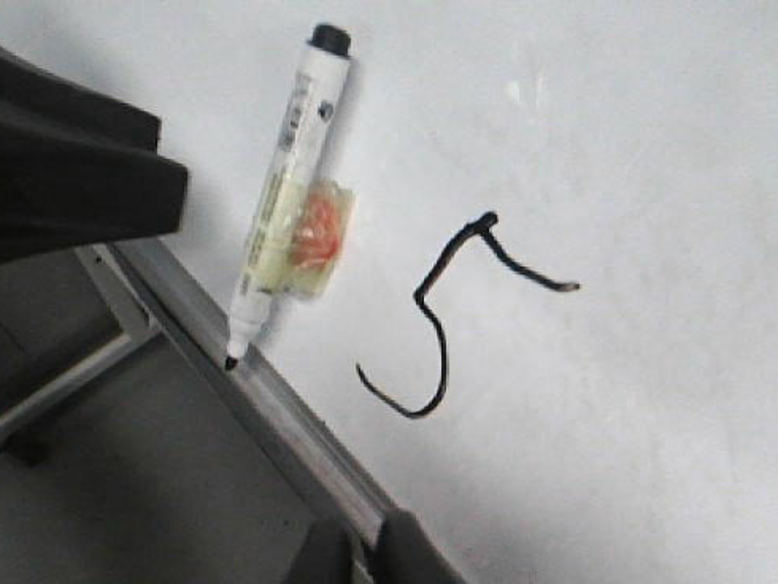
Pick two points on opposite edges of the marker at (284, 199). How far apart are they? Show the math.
Real size ≈ 1.6 cm
Endpoints: (262, 193), (303, 205)
Size in pixels = sqrt((303 - 262)^2 + (205 - 193)^2) = 43 px
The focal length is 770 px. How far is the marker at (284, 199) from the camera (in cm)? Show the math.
Distance from the camera = focal length * real size / size in pixels = 770 * 1.6 / 43 = 28.7 cm
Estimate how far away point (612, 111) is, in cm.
22.8
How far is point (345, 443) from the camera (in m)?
0.31
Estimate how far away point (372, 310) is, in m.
0.29
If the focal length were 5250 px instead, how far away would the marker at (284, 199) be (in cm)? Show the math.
Distance from the camera = focal length * real size / size in pixels = 5250 * 1.6 / 43 = 195.3 cm
